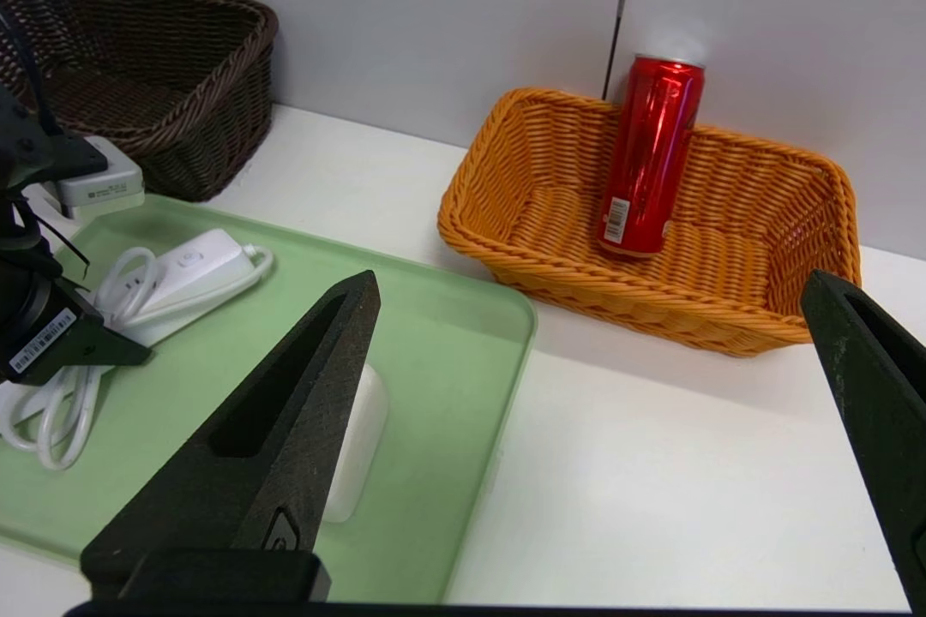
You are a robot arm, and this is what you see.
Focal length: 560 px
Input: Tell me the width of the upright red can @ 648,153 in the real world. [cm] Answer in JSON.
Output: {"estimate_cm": 5.6}
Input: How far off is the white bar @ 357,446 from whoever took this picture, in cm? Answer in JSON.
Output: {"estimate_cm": 35.0}
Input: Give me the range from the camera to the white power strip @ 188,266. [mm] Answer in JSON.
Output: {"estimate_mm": 412}
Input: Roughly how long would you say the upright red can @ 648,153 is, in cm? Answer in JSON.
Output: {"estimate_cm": 14.8}
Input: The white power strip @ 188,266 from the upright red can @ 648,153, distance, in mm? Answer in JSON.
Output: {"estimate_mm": 355}
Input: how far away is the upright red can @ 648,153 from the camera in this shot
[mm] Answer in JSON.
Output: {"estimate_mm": 420}
